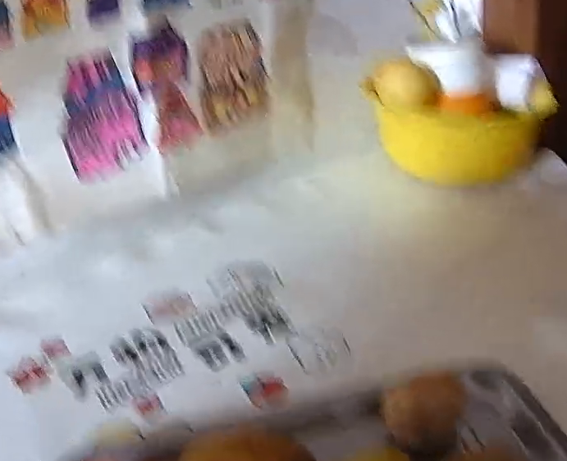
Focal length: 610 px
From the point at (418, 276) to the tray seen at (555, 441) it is 21.2 cm.
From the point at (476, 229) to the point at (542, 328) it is 15.4 cm.
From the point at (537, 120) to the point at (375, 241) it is 22.6 cm.
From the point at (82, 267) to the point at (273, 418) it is 27.8 cm.
